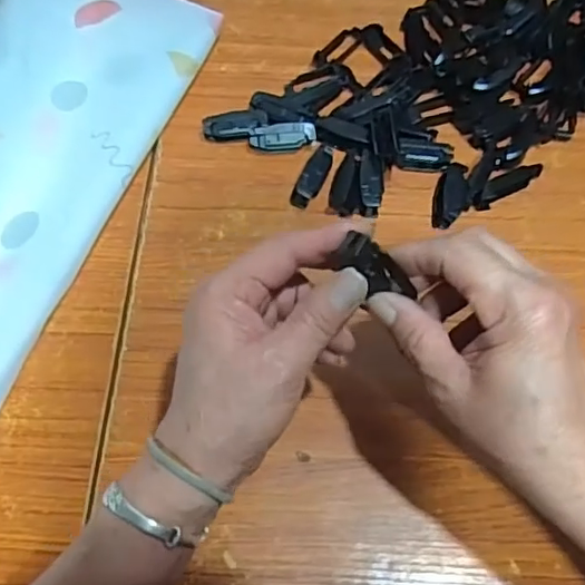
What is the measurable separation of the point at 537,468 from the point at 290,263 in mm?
143

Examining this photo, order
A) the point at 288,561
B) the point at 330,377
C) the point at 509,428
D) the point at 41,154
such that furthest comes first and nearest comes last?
the point at 41,154, the point at 330,377, the point at 288,561, the point at 509,428

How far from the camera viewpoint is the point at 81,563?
26.8 centimetres

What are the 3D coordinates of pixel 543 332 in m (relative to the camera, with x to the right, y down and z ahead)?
(0.101, 0.016, 0.252)

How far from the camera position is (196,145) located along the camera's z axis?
477 mm

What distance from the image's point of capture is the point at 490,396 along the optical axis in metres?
0.259

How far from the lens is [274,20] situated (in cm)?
54.1

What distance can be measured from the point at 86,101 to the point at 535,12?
0.357 meters

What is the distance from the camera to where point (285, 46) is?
0.526 m

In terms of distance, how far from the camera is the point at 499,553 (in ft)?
1.137

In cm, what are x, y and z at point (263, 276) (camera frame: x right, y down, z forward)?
(-1.4, -0.7, 29.7)

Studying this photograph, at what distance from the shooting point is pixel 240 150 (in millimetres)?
478

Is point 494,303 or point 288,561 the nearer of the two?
point 494,303

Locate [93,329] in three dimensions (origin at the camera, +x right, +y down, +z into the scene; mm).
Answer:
(-131, 24, 412)

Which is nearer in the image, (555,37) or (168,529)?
(168,529)

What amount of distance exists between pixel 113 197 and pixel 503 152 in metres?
0.286

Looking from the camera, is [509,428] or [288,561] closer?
[509,428]

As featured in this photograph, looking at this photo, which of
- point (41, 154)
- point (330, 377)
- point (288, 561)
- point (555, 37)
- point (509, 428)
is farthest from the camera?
point (555, 37)

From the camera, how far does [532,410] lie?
0.827 feet

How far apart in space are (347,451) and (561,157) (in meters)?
0.277

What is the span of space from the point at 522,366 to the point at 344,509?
0.512 ft

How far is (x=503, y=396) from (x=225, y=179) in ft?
0.915

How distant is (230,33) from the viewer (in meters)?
0.534
